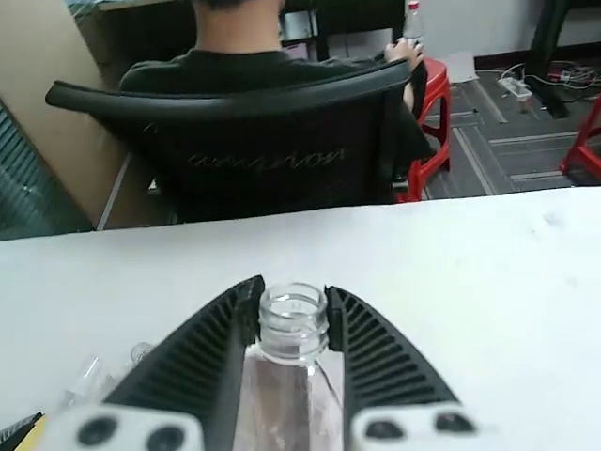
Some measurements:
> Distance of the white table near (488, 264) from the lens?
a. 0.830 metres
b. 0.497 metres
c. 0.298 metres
b.
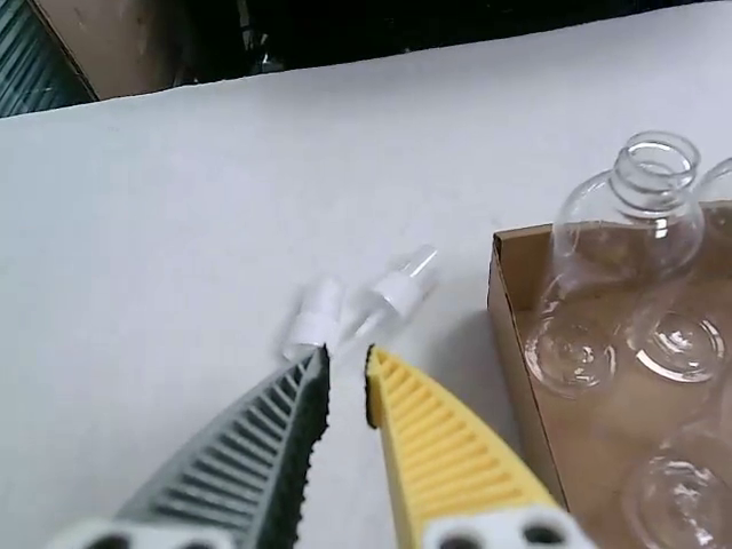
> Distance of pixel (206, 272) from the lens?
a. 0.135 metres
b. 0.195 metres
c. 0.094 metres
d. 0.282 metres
d.
